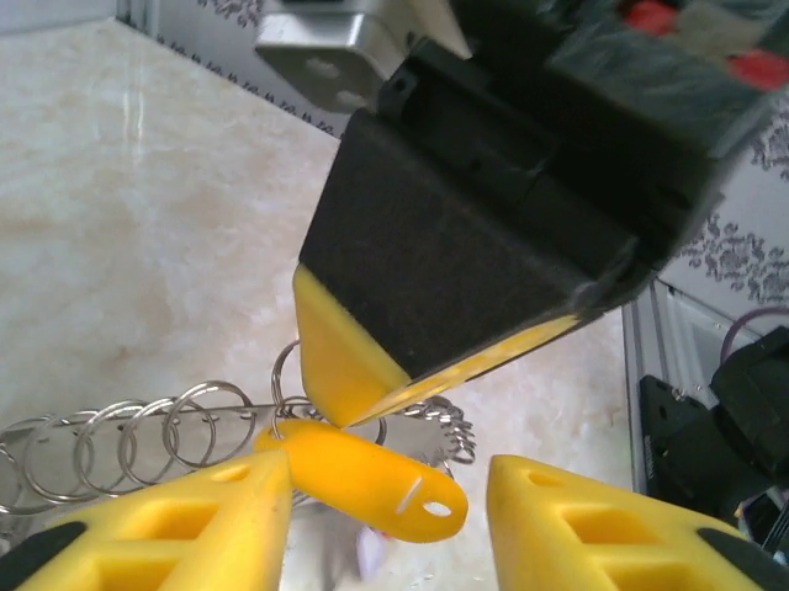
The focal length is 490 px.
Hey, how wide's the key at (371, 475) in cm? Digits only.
1.6
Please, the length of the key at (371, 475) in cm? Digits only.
5.0
